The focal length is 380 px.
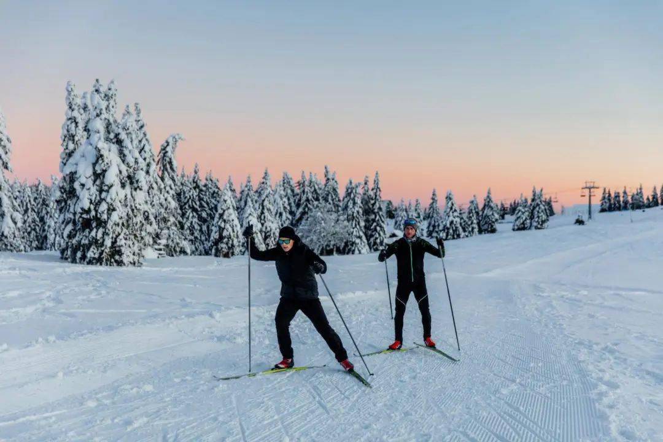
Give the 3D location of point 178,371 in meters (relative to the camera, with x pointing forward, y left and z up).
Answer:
(5.89, 2.37, -2.34)

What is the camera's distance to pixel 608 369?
18.7 ft

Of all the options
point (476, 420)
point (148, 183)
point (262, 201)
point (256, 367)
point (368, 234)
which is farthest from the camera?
point (368, 234)

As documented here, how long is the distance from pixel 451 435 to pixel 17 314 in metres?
9.54

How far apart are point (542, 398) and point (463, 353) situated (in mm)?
1911

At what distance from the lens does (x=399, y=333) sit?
22.2 ft

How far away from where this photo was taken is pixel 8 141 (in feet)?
81.1

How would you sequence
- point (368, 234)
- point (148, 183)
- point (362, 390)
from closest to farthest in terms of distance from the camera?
point (362, 390) → point (148, 183) → point (368, 234)

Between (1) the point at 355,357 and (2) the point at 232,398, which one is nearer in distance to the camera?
(2) the point at 232,398

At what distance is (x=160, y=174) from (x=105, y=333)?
1214 inches

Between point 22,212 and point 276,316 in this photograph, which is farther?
point 22,212

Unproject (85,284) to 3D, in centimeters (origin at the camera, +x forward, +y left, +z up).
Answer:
(1329, 863, -223)

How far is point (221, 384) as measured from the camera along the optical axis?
17.4 feet

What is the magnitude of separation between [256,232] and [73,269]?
71.8ft

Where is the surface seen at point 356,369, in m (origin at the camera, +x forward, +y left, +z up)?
(5.86, -0.38, -2.29)

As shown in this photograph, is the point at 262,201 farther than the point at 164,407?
Yes

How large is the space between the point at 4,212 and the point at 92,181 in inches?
450

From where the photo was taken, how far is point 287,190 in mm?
63344

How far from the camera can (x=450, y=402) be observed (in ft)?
15.2

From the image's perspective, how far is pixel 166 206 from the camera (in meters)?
34.1

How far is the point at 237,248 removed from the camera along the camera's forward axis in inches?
1649

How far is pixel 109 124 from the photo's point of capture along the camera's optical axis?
78.2ft

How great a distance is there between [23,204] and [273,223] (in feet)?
130
